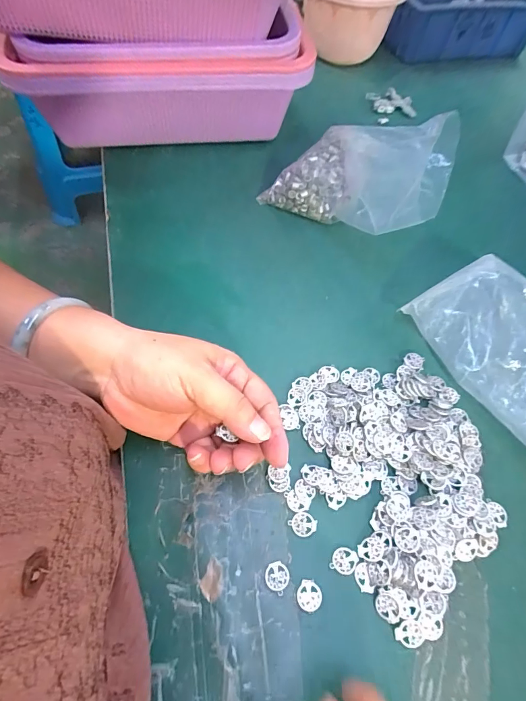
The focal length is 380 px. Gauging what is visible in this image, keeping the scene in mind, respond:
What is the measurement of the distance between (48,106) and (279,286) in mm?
294

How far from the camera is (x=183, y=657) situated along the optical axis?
0.696 feet

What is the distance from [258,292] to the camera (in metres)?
0.351

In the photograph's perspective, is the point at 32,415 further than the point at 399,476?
No

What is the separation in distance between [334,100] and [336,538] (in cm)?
55.7

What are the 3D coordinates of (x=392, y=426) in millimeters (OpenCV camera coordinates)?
(95, 56, 277)

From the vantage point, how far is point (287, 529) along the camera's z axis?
0.817 ft

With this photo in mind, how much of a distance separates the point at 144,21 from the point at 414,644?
50.6 cm

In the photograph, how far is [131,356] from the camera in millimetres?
218

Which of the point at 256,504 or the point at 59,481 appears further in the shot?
the point at 256,504

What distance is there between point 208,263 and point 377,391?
19.9 cm

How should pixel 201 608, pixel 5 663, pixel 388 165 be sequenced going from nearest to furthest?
pixel 5 663 → pixel 201 608 → pixel 388 165

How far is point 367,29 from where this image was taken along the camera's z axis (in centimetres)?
55.1

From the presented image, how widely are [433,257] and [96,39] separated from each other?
1.226 ft

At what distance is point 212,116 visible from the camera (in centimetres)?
41.2

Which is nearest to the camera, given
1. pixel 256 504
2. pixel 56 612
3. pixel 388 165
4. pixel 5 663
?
pixel 5 663

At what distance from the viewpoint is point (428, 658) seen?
22.0cm

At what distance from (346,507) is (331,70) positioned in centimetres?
62.4

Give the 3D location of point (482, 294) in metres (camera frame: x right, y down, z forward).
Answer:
(0.186, -0.047, 0.319)

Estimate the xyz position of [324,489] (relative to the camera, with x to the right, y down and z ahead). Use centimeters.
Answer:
(4.3, 9.6, 26.0)

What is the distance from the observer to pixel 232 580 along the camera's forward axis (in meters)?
0.231

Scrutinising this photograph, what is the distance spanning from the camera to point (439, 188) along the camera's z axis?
1.150 ft

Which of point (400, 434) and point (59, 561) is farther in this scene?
point (400, 434)
